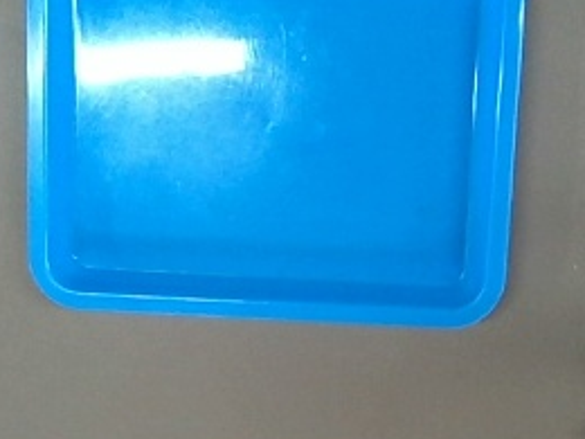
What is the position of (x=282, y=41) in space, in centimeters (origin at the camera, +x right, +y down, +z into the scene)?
(-0.7, -12.5, 61.7)

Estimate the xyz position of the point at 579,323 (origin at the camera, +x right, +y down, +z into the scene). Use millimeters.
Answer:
(210, 76, 628)

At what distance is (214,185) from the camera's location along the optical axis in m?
0.63

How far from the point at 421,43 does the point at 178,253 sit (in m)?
0.23

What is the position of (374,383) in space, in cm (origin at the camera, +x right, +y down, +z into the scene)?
(6.1, 12.2, 64.3)

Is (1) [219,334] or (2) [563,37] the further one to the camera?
(1) [219,334]

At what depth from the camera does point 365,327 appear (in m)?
0.64

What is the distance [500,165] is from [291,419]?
24.2 cm

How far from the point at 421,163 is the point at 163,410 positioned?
0.874 ft

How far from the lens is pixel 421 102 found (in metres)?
0.61

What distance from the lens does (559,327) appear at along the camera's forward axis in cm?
63.0

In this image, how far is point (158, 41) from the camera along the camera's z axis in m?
0.62

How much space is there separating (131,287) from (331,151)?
0.17 meters

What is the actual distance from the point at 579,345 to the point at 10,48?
0.46 m

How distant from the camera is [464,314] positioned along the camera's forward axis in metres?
0.60

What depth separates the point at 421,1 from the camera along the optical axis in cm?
60.7

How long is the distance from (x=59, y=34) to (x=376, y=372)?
1.087ft

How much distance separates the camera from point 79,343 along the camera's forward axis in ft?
2.15

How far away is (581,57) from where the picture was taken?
60.6 cm

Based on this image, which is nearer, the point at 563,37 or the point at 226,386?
the point at 563,37
